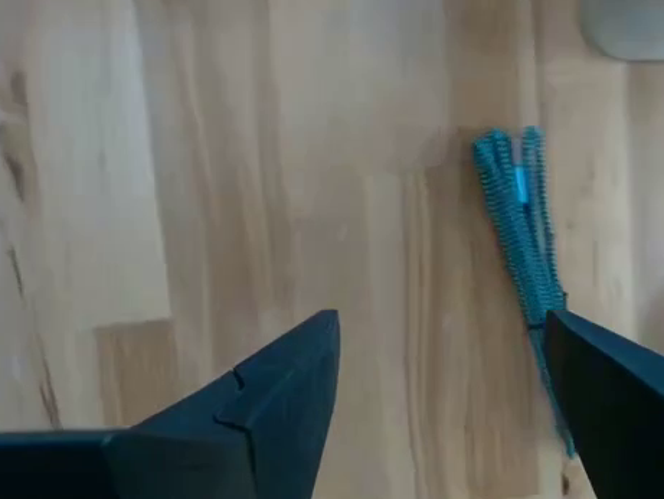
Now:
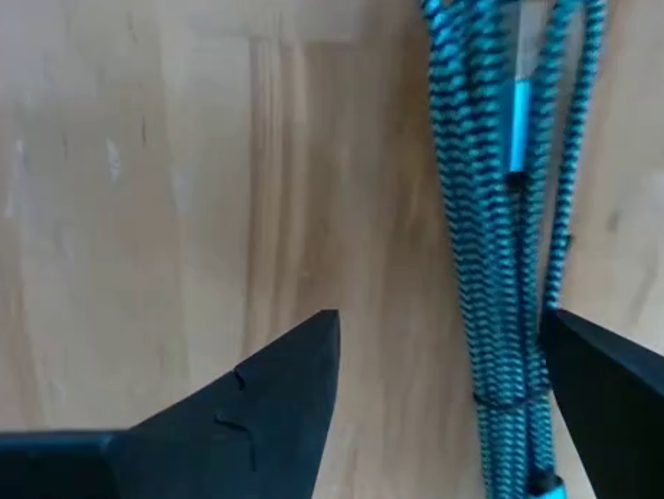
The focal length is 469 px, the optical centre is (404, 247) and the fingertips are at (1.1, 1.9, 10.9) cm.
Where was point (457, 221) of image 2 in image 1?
[505, 237]
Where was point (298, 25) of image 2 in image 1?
[422, 159]
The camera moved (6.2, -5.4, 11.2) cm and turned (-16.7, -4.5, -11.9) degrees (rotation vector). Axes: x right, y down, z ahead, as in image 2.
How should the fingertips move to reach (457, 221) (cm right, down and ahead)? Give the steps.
Match in image 1: (505, 237)
Lens distortion: small
Corrected for the turn = (505, 237) rotated by (16.7, 4.5, 11.9) degrees = (564, 122)
Shift in x = 564 - 457 = 107 px
Pixels from centre = 564 - 404 = 160 px
Depth = (focal length · move right - pixels from centre · move ahead) / shift = (469 · 6.2 - 160 · 11.2) / 107 = (2907.8 - 1792) / 107 = 1115.8 / 107 = 10.4 cm
Right of the camera = (x - centre x) · depth / focal length = (457 - 404) · 10.4 / 469 = 1.2 cm
Down from the camera = (y - centre y) · depth / focal length = (221 - 247) · 10.4 / 469 = -0.6 cm
From the fingertips = (right, down, depth) - fingertips = (1.2, -0.6, 10.4) - (1.1, 1.9, 10.9) = (0.1, -2.5, -0.5) cm
Would closing now pinch that exact spot? no
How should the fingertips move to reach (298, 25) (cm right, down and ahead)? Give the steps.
Match in image 1: (422, 159)
Lens distortion: small
Corrected for the turn = (422, 159) rotated by (16.7, 4.5, 11.9) degrees = (498, 15)
Shift in x = 498 - 298 = 200 px
Pixels from centre = 498 - 404 = 94 px
Depth = (focal length · move right - pixels from centre · move ahead) / shift = (469 · 6.2 - 94 · 11.2) / 200 = (2907.8 - 1052.8) / 200 = 1855 / 200 = 9.3 cm
Right of the camera = (x - centre x) · depth / focal length = (298 - 404) · 9.3 / 469 = -2.1 cm
Down from the camera = (y - centre y) · depth / focal length = (25 - 247) · 9.3 / 469 = -4.4 cm
From the fingertips = (right, down, depth) - fingertips = (-2.1, -4.4, 9.3) - (1.1, 1.9, 10.9) = (-3.2, -6.3, -1.6) cm
Would closing now pinch that exact spot? no
